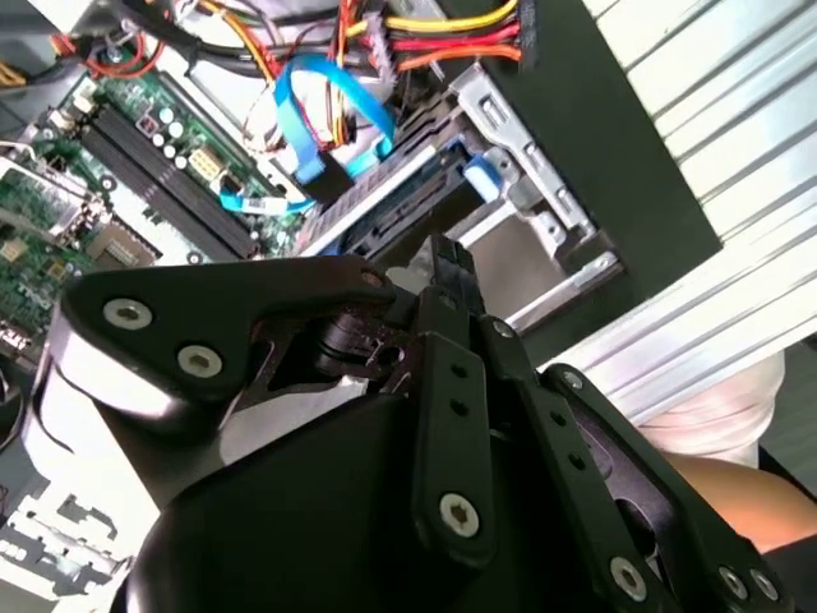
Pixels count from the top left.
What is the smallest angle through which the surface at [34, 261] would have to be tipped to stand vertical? ~88 degrees
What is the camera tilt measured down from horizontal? ~60 degrees
